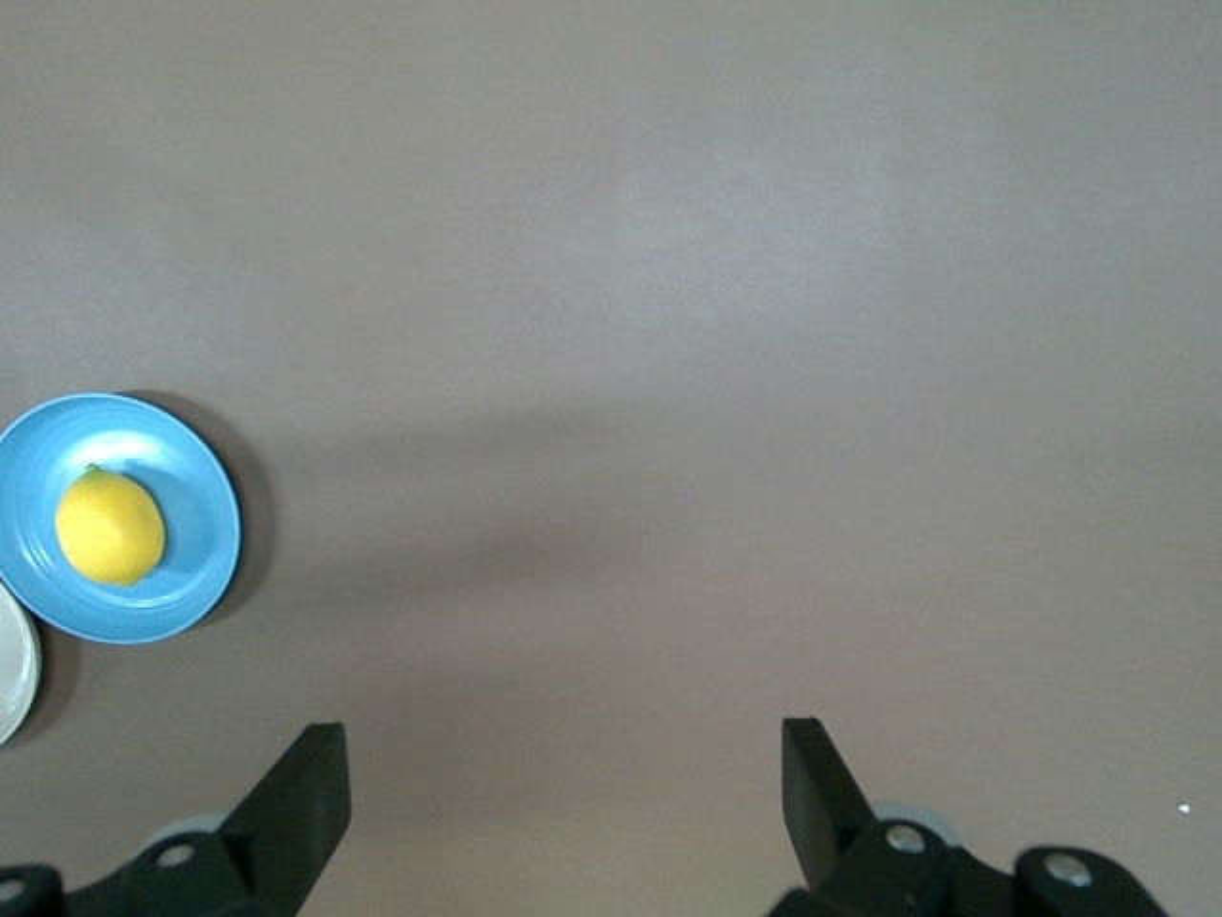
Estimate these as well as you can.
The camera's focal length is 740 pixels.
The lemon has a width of 3.1 inches.
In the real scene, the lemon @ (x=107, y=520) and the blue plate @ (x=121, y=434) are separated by 3.0 inches, point to point.
